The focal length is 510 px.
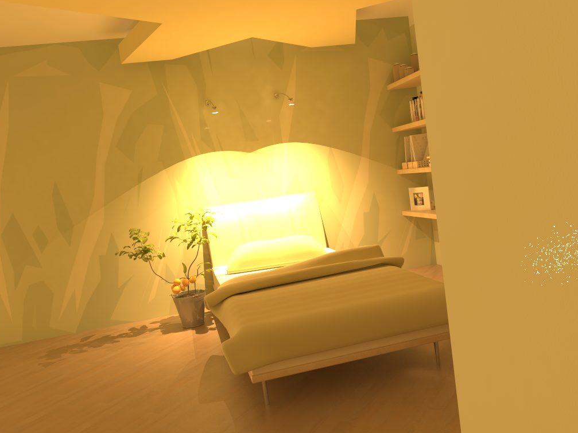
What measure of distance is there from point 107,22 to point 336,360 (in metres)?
3.04

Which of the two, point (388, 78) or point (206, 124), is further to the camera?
point (388, 78)

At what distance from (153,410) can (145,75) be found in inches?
112

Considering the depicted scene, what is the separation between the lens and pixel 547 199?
0.57m

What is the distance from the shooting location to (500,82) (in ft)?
2.02

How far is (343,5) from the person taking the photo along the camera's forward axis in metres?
3.43

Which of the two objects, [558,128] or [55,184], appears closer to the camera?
[558,128]

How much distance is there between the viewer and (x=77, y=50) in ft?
13.8

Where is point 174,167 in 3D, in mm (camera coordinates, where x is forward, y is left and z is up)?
(4420, 996, 423)

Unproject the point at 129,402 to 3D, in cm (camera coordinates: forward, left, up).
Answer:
(271, 85, -99)

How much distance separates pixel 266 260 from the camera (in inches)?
154

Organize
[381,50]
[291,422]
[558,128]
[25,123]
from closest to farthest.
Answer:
[558,128] < [291,422] < [25,123] < [381,50]

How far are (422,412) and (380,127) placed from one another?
10.3 feet

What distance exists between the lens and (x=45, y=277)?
167 inches

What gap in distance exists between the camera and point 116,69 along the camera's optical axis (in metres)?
4.28

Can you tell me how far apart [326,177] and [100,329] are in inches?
94.3

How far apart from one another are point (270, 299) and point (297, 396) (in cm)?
53

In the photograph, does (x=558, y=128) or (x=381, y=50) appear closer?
(x=558, y=128)

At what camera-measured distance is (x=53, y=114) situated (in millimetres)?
4183

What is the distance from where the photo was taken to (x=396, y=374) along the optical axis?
8.49ft

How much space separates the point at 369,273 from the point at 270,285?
23.6 inches

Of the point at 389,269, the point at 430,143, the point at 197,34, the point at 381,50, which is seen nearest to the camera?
the point at 430,143

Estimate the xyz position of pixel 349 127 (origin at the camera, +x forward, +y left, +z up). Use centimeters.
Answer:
(475, -57, 83)
